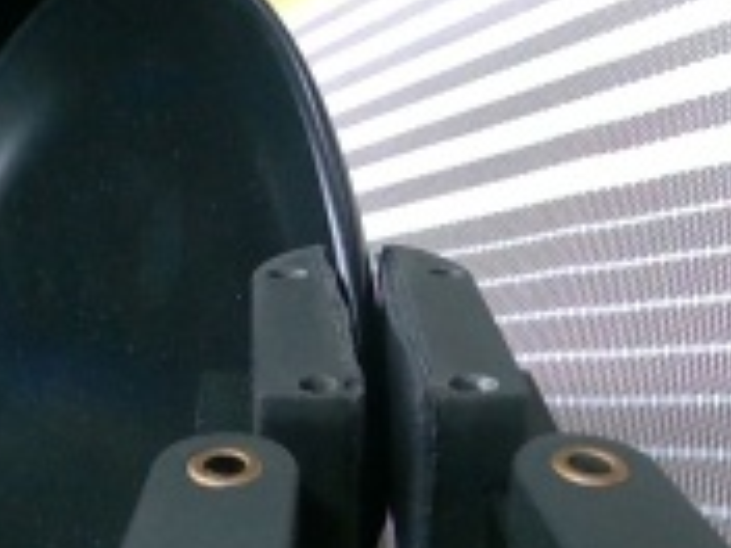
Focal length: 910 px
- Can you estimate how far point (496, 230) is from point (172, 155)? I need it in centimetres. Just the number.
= 13.2
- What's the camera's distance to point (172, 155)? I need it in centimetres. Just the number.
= 19.1
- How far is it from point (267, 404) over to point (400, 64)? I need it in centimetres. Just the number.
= 31.2
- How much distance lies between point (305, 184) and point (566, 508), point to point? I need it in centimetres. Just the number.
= 9.0
